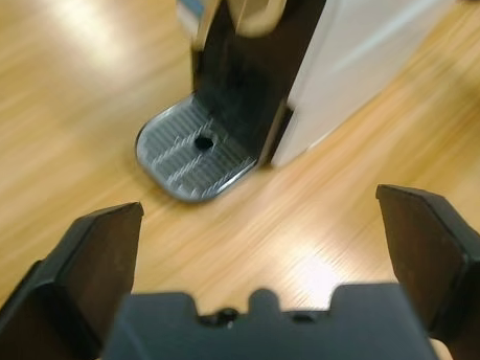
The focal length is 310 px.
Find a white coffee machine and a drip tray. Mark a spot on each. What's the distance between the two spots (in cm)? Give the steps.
White coffee machine: at (302, 36), depth ≈ 14.3 cm
Drip tray: at (186, 149), depth ≈ 25.6 cm
Offset across the image ≈ 8.2 cm
Depth offset = 25.6 - 14.3 = 11.3 cm
Straight-line distance = √(offset across the image² + depth offset²) = √(8.2² + 11.3²) = 14.0 cm
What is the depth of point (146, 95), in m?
0.293
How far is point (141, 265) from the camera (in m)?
0.249
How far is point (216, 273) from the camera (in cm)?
25.7
